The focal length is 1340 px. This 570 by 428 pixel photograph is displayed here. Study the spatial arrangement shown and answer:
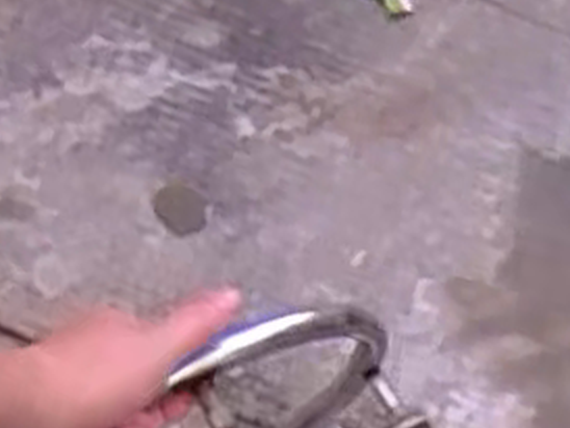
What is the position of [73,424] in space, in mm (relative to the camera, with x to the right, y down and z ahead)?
(-92, 92, 579)

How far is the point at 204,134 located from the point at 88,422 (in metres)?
1.087

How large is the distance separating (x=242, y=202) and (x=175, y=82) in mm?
192

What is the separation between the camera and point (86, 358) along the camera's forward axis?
587mm

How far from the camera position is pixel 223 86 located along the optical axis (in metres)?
1.686

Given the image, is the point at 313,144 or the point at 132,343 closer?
the point at 132,343

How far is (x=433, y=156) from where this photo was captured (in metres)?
1.670

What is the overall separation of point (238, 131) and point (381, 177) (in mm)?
185

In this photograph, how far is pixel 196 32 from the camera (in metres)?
1.733

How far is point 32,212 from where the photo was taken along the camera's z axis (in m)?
1.547

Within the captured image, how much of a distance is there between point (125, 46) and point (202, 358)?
1.120 meters

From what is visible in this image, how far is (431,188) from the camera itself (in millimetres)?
1650

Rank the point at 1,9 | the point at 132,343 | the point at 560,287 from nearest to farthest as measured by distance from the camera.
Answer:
1. the point at 132,343
2. the point at 560,287
3. the point at 1,9

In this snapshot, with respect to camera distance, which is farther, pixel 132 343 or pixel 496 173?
pixel 496 173

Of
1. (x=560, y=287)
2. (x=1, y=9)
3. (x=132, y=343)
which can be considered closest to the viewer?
(x=132, y=343)

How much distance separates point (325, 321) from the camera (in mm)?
693

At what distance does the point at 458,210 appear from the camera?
1635 mm

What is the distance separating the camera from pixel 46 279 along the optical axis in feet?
4.903

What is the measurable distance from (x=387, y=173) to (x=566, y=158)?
230 mm

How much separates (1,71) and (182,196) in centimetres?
28.2

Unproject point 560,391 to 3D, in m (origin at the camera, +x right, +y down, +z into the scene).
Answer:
(0.306, 0.197, 1.479)

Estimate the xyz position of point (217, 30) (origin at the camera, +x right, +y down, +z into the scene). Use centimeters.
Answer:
(-8.7, -23.6, 174.2)
